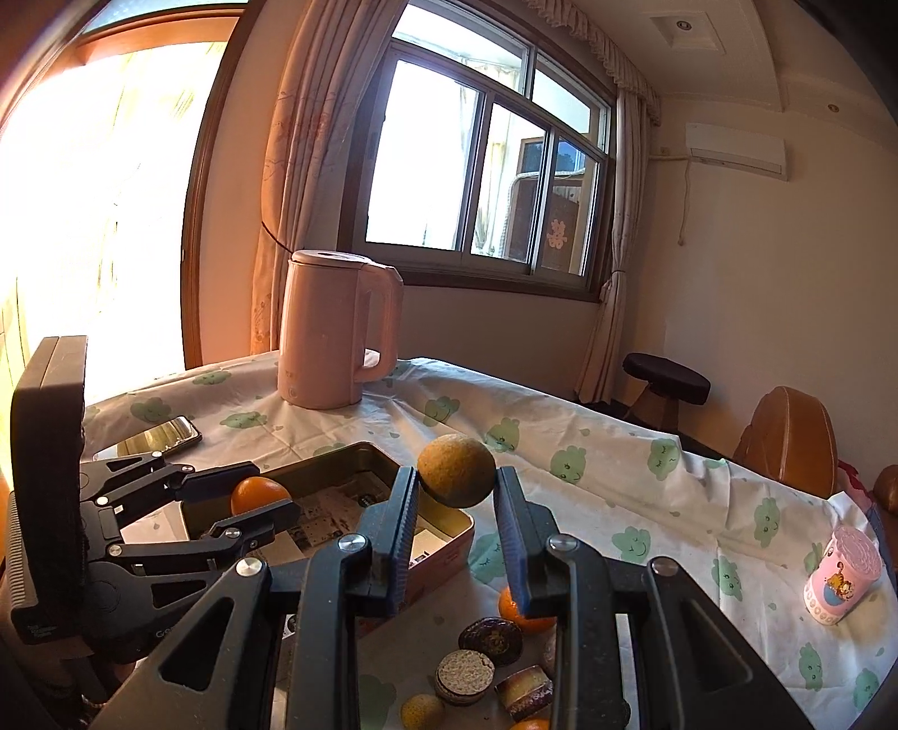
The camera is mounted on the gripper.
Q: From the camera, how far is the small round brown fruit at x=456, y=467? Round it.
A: Roughly 11 centimetres from the viewpoint.
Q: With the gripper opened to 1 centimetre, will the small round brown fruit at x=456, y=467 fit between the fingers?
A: Nope.
